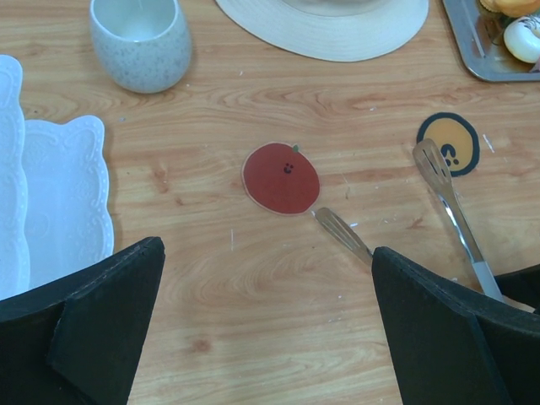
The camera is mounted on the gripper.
What lateral correction lines the TCP up with the white mug at column 142, row 41? [mm]
Answer:
Left by 116 mm.
What's the spacing between the jaw tips and the red coaster at column 281, row 180? [mm]
Answer:
Around 251 mm.
Project the fingertip-to-white mug at column 142, row 41 vector onto the approach axis: how long is it? [mm]
Answer:
Around 234 mm.
